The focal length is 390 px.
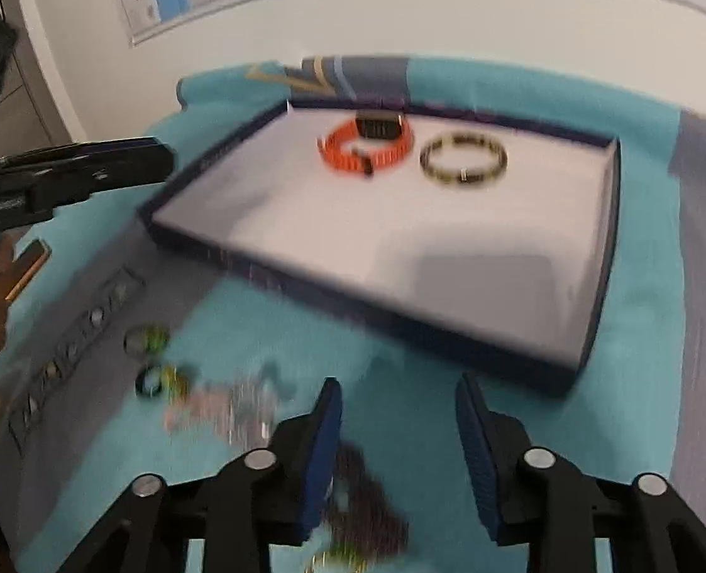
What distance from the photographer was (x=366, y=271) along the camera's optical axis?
0.681ft

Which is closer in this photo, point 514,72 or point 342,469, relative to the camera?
point 342,469

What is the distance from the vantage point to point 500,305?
17.5cm

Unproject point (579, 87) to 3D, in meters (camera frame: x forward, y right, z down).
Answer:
(0.250, 0.184, -0.170)

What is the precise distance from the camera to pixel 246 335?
0.20 meters

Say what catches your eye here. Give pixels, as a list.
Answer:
- dark beaded bracelet (369,506)
- gold ring (335,572)

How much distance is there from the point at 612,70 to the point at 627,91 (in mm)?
22

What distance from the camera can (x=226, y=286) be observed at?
8.92 inches

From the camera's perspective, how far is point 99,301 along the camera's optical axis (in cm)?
24.8

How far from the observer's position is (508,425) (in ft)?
0.28

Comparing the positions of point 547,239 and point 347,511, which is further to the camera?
point 547,239

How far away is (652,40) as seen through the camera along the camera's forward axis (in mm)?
187

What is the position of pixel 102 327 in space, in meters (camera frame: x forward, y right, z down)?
(0.230, -0.178, 0.027)

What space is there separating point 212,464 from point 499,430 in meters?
0.13

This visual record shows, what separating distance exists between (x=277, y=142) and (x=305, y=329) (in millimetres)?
214

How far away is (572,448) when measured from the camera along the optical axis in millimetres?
122

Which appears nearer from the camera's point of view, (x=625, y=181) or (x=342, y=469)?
(x=342, y=469)

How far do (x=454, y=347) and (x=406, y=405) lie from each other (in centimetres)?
3.3
